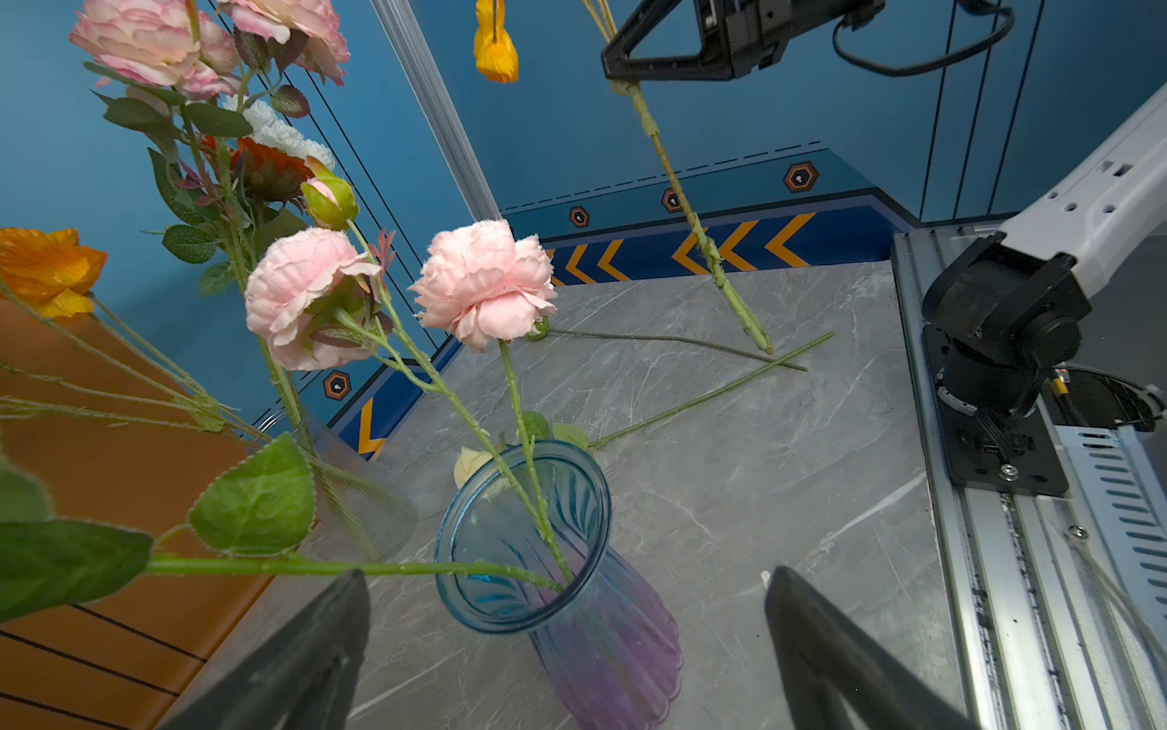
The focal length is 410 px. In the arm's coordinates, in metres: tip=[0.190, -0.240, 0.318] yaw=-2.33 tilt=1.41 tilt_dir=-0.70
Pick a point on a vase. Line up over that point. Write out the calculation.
Vase: pixel (602, 629)
Spot straight below the gripper: below the image
Offset right in the image: about -0.037 m
Offset up in the image: about 0.062 m
Image right, in the arm's axes = (cos(yaw), sin(yaw)) = (cos(-2.33), sin(-2.33)) = (-0.688, -0.725)
Image up, in the arm's axes = (-sin(yaw), cos(yaw)) = (0.725, -0.688)
Move = offset right * image right + offset up * image up = -0.037 * (-0.688, -0.725) + 0.062 * (0.725, -0.688) = (0.070, -0.016) m
Goal = tip + move = (0.190, -0.240) + (0.070, -0.016) = (0.260, -0.256) m
Distance to move = sqrt(0.070^2 + (-0.016)^2) = 0.072 m
Already lined up (within 0.02 m)? 0.072 >= 0.02, so no
